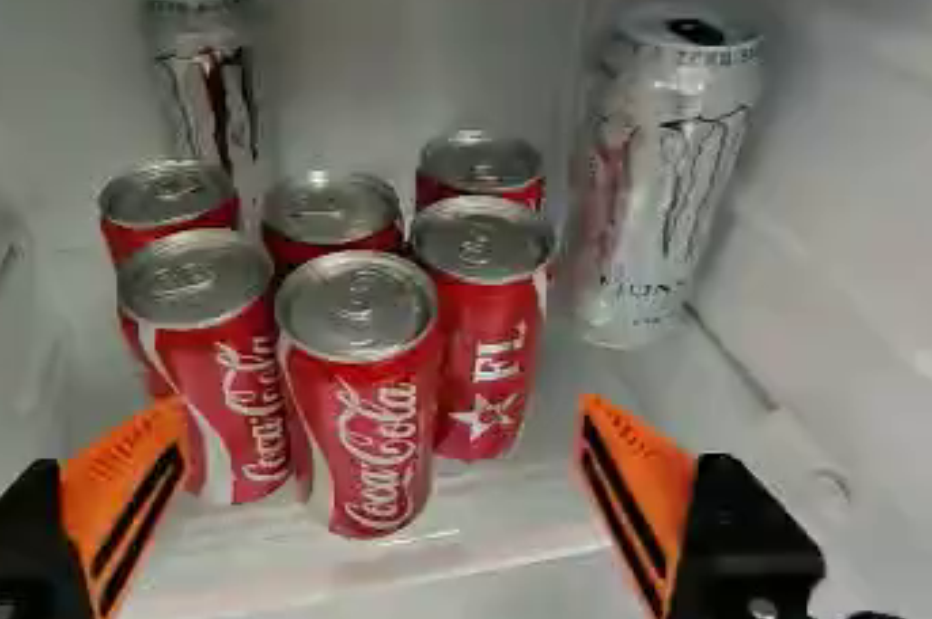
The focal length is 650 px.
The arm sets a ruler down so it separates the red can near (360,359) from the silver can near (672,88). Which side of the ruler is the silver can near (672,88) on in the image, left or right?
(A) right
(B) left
A
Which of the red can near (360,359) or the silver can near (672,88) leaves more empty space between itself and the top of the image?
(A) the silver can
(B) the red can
B
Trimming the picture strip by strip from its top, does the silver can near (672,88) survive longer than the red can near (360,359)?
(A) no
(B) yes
A
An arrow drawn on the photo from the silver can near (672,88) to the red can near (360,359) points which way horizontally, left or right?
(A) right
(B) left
B
